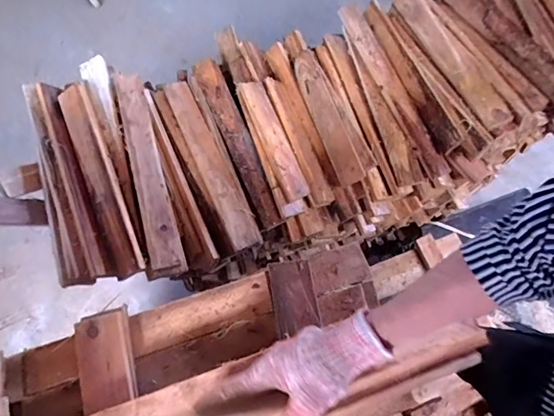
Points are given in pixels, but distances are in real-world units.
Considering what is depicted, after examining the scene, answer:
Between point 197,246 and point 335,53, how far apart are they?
66.4cm

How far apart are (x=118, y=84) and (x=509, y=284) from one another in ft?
3.314

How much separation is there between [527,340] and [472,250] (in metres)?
0.375

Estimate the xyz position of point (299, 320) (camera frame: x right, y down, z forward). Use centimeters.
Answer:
(3.3, 16.3, 58.7)

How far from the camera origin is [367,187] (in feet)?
3.253

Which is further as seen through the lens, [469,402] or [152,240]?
[469,402]

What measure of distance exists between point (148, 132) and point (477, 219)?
4.200 ft

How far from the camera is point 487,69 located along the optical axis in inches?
38.13

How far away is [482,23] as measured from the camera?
108.5cm

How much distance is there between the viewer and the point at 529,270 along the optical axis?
13.38 inches

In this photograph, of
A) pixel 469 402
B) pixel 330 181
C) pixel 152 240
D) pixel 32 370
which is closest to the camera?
pixel 32 370

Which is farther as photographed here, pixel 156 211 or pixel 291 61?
pixel 291 61

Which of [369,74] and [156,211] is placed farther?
[369,74]

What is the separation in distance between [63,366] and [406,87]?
3.144ft

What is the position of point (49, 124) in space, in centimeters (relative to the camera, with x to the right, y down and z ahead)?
(-54.4, -20.0, 100.4)

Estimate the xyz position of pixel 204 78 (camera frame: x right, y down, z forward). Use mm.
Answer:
(-198, -353, 1122)

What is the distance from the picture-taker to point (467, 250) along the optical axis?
0.374 m

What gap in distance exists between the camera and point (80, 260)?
87.9 cm

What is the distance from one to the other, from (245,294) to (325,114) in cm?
57.0

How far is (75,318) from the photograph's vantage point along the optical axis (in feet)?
7.748

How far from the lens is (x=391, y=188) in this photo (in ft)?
3.292

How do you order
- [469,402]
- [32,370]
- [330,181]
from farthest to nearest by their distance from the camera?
1. [469,402]
2. [330,181]
3. [32,370]

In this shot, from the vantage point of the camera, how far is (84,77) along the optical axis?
1.085 meters
